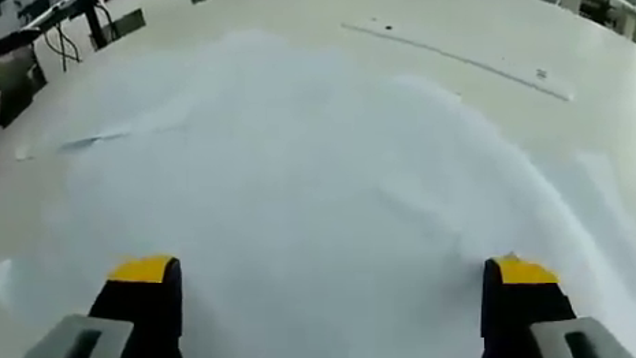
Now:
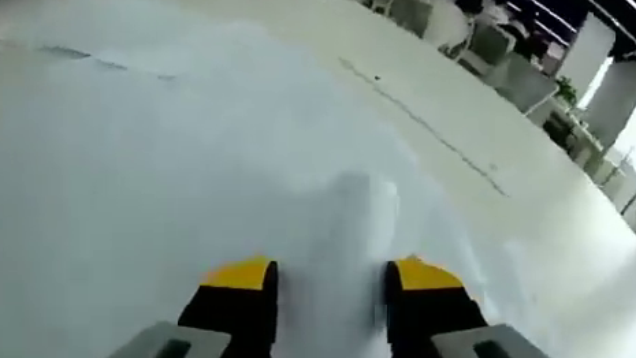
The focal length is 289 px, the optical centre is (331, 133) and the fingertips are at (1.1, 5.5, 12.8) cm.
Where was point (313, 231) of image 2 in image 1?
[368, 223]
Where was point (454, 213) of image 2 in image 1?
[512, 145]
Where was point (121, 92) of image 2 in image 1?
[143, 154]
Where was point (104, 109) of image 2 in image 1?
[133, 178]
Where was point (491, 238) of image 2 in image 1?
[562, 155]
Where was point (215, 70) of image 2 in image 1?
[223, 94]
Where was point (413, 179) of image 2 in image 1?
[458, 125]
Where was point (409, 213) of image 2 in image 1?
[466, 167]
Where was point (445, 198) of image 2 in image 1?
[498, 131]
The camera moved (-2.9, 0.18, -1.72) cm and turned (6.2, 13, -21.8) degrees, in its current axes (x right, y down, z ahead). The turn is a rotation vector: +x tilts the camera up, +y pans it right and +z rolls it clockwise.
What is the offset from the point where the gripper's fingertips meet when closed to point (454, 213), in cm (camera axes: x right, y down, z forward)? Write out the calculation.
Same point in image 1: (512, 145)
Lens distortion: too large to triangulate
Depth ≈ 21.9 cm
Right of the camera ≈ 10.3 cm
Down from the camera ≈ 6.7 cm
Offset = (right, down, depth) − fingertips = (10.3, 6.7, 21.9) − (1.1, 5.5, 12.8) = (9.2, 1.2, 9.1) cm
If I closed now, would that point be between the fingertips? no
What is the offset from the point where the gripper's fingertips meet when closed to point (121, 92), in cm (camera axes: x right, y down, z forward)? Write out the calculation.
Same point in image 1: (143, 154)
Lens distortion: too large to triangulate
Depth ≈ 17.3 cm
Right of the camera ≈ -15.8 cm
Down from the camera ≈ -3.1 cm
Offset = (right, down, depth) − fingertips = (-15.8, -3.1, 17.3) − (1.1, 5.5, 12.8) = (-16.9, -8.6, 4.5) cm
If I closed now, would that point be between the fingertips? no
